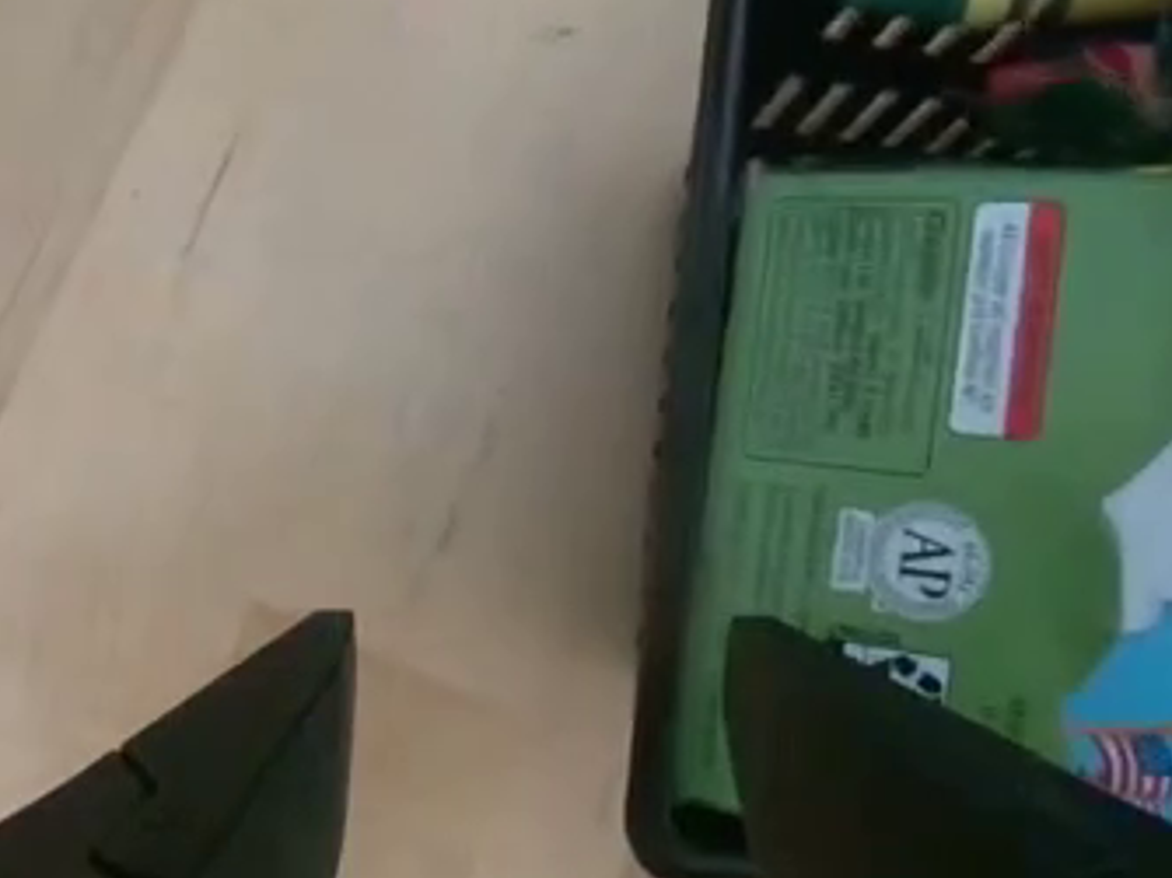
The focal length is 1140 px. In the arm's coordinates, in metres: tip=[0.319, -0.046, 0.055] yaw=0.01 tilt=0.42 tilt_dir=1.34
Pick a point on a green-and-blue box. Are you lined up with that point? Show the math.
Green-and-blue box: pixel (1100, 491)
Where the gripper would land: (480, 604)
Offset right in the picture ≈ 0.052 m
Offset up in the picture ≈ 0.015 m
Picture right, in the arm's axes = (cos(yaw), sin(yaw)) = (cos(0.01), sin(0.01)) = (1.000, 0.010)
Picture up, in the arm's axes = (-sin(yaw), cos(yaw)) = (-0.010, 1.000)
Move = offset right · picture right + offset up · picture up = 0.052 · (1.000, 0.010) + 0.015 · (-0.010, 1.000) = (0.052, 0.016) m
Goal = tip + move = (0.319, -0.046) + (0.052, 0.016) = (0.371, -0.030) m
Distance to move = √(0.052² + 0.016²) = 0.054 m
Lined up (within 0.02 m)? 0.054 ≥ 0.02, so no
